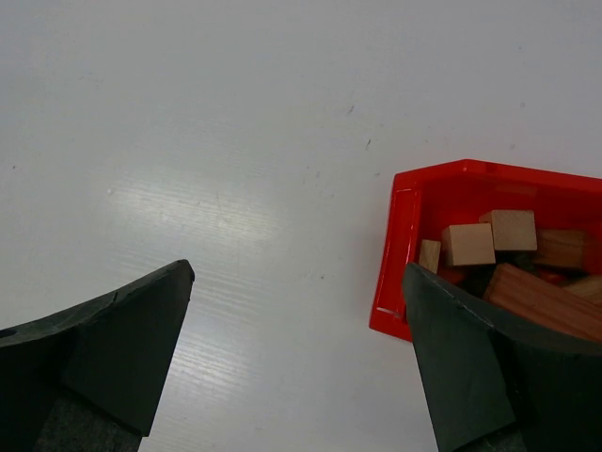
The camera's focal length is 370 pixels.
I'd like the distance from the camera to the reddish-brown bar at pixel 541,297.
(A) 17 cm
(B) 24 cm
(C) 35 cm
B
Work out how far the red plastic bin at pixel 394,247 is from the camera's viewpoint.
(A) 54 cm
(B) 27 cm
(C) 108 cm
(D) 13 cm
B
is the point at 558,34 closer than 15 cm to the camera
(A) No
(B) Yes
A
